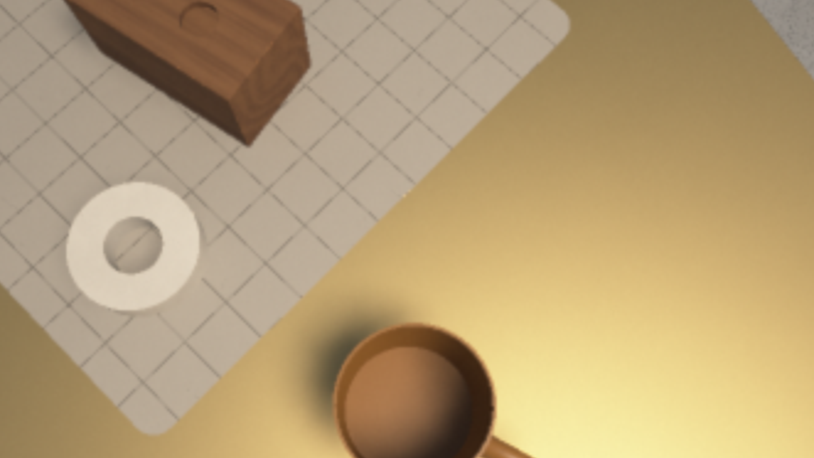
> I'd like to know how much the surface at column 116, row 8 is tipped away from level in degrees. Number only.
1
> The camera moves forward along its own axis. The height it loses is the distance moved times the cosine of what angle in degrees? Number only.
17
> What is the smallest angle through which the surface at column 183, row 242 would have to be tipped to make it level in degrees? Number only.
0
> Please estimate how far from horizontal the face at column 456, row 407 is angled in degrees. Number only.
1
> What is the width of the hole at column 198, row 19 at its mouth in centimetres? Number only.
2
